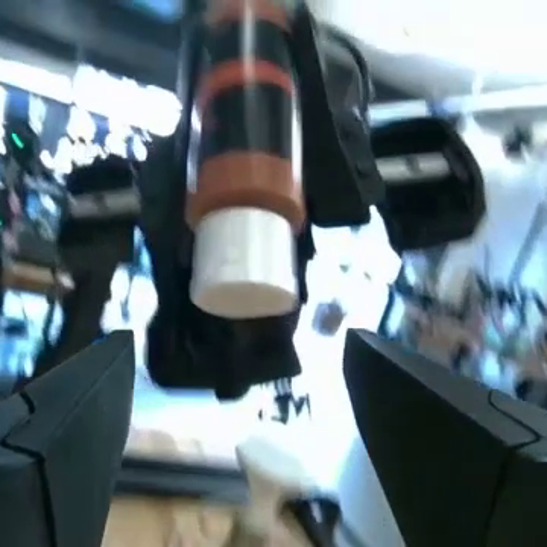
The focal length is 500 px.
How wide does the hand have to open to take the white cap at (242, 283)? Use centimeters.

Approximately 2.6 centimeters.

How far is the white cap at (242, 283) from me, looking through this camera? Use centimeters.

Around 12.0 centimeters.

